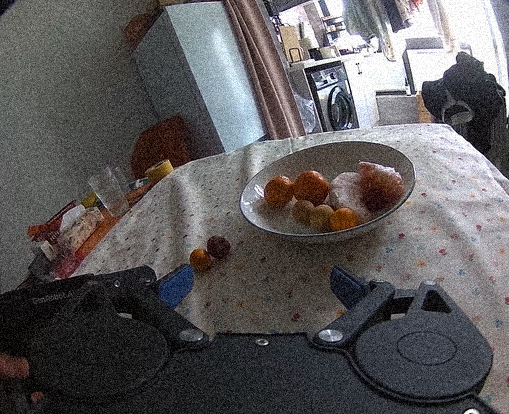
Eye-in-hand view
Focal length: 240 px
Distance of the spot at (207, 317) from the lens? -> Roughly 0.191 m.
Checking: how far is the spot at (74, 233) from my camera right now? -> Roughly 0.449 m.
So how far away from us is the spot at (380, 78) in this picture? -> Roughly 2.104 m.
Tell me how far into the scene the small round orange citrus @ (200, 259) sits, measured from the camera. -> Roughly 0.242 m.
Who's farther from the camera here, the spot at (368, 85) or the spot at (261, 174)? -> The spot at (368, 85).
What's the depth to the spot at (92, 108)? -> Roughly 1.003 m.
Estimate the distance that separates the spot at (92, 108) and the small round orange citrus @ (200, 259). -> Roughly 1.333 m.
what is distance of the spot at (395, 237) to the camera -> Roughly 0.193 m.
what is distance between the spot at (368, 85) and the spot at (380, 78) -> Roughly 0.252 m.
